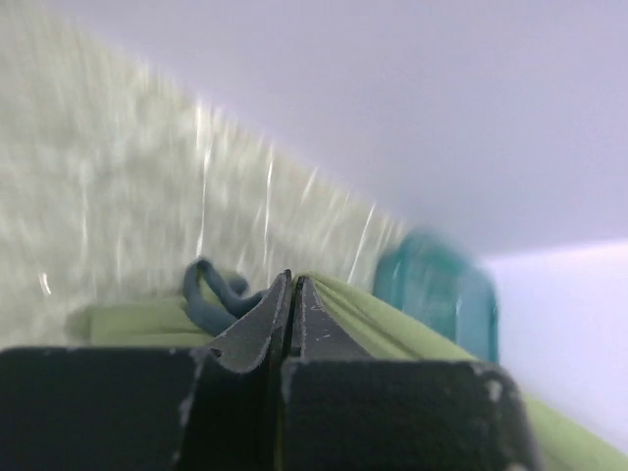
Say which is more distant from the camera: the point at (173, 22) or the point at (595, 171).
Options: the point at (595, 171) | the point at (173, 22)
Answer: the point at (595, 171)
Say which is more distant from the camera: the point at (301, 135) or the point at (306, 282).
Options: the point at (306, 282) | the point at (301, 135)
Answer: the point at (301, 135)
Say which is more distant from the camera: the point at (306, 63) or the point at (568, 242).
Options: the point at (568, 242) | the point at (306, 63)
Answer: the point at (568, 242)
